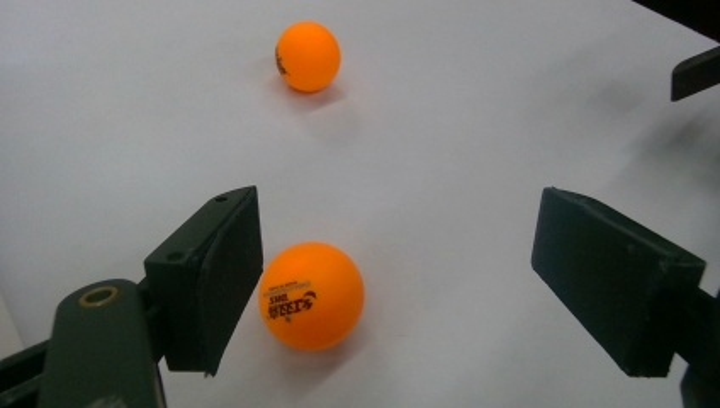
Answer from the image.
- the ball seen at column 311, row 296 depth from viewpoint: 0.12 m
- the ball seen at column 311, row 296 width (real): 0.04 m
